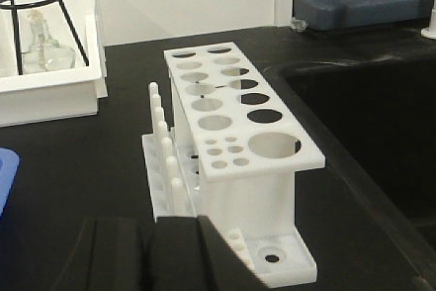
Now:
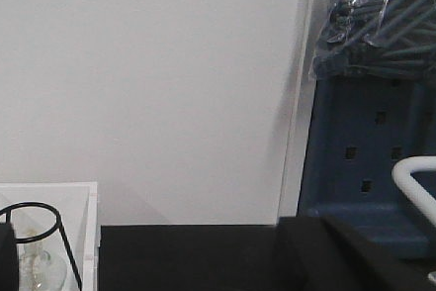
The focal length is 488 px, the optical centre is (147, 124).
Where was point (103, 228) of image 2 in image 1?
[107, 47]
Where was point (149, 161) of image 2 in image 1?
out of view
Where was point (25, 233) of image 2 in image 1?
[30, 16]
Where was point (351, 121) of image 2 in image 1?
out of view
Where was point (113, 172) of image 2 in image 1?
out of view
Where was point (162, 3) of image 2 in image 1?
out of view
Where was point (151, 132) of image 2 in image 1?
out of view
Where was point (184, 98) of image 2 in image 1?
out of view
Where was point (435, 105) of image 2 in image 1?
out of view
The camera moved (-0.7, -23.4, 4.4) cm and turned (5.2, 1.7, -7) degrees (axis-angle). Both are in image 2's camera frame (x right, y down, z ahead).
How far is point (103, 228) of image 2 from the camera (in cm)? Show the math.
In image 1: (107, 47)
Lens distortion: small
Without the rotation = (107, 47) rotated by (-5.2, -1.7, 7) degrees = (100, 86)
Shift in y = 86 − 228 = -142 px
Pixels from centre = 86 − 124 = -38 px
Depth = (focal length × move down − pixels from centre × move ahead) / shift = (488 × (-23.4) − (-38) × 4.4) / (-142) = (-11419.2 − (-167.2)) / (-142) = -11252 / (-142) = 79.2 cm
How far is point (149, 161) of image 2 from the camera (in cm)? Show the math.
In image 1: out of view, so can't triangulate
Estimated depth ≈ 76.0 cm
